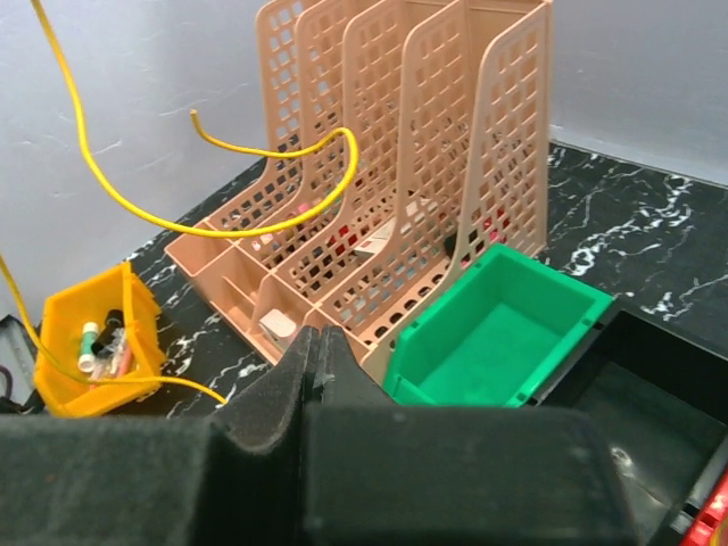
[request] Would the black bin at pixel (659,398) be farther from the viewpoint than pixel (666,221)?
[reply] No
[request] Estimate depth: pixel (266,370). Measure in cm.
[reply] Depth: 55.7 cm.
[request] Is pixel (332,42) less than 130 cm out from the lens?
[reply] Yes
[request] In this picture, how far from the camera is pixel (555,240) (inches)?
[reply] 23.0 in, roughly.
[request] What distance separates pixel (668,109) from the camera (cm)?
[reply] Approximately 59.4 cm.
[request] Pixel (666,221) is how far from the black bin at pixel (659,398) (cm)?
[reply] My estimate is 22.9 cm.
